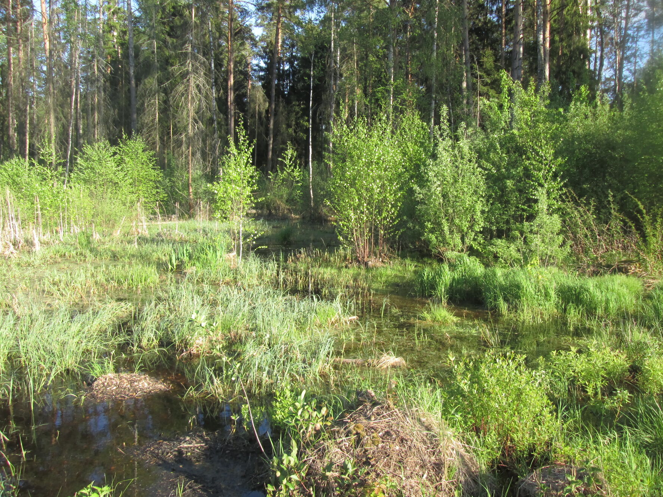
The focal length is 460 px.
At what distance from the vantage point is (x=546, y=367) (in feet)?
17.4

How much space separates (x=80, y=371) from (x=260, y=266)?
560cm

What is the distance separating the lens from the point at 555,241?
9.57 m

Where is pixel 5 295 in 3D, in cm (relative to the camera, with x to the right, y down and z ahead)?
(-577, 83, 825)

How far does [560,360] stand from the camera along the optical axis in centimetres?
511

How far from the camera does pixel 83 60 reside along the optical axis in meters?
26.9

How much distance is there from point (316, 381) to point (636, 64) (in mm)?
26735

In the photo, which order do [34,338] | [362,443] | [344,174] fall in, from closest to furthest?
[362,443] < [34,338] < [344,174]

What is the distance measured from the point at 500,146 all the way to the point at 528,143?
851 mm

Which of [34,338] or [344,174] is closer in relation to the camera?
[34,338]

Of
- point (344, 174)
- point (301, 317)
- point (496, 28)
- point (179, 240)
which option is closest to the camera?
point (301, 317)

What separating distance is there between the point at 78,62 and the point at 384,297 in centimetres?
2388

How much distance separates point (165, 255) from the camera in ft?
41.2

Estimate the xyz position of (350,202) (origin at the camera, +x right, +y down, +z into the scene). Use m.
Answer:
(0.50, -1.20, 11.74)

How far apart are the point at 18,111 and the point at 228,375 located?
35.2 m

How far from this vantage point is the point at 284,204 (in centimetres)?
2350

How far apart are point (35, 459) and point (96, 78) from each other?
1148 inches

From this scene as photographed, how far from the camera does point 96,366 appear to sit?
5.63m

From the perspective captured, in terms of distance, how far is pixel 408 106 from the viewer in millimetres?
20509

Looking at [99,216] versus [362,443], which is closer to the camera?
[362,443]

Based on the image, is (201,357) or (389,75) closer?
(201,357)

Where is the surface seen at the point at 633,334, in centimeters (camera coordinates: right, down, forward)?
(398, 113, 603)

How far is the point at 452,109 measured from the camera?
23.0m
